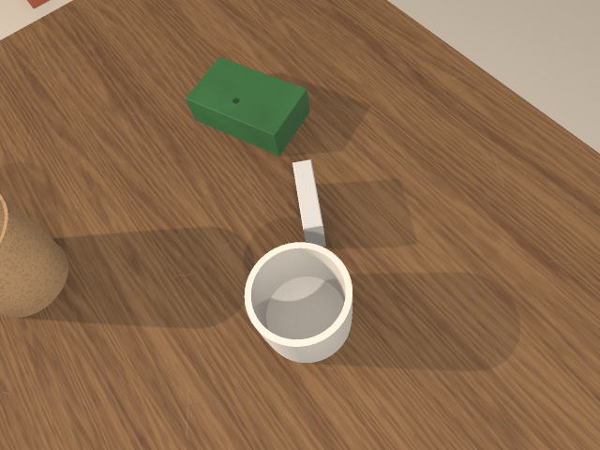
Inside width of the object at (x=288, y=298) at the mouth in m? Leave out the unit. 0.060
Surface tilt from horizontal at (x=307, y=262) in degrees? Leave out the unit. 89
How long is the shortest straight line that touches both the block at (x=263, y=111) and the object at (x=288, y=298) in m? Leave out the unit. 0.113
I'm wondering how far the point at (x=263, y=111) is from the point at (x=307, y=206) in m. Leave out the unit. 0.106
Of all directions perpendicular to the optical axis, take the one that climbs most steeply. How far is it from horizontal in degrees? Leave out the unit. 27
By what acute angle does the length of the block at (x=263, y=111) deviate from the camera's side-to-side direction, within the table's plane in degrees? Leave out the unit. 30
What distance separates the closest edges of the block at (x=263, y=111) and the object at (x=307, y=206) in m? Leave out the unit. 0.036
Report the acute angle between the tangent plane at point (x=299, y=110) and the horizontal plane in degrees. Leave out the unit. 89
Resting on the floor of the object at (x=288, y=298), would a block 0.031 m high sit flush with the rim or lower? yep
